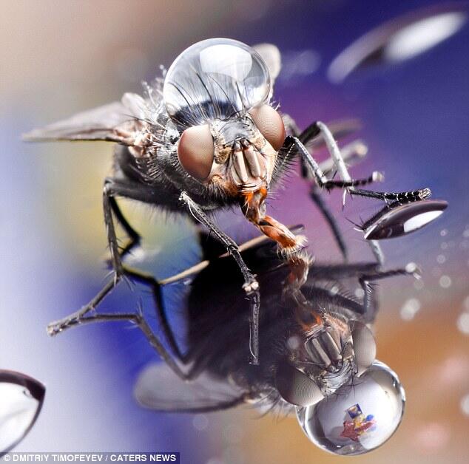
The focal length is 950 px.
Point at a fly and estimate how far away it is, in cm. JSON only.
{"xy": [208, 154], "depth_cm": 2.3}
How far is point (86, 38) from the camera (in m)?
0.033
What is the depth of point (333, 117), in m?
0.028
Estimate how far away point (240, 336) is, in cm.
2.1
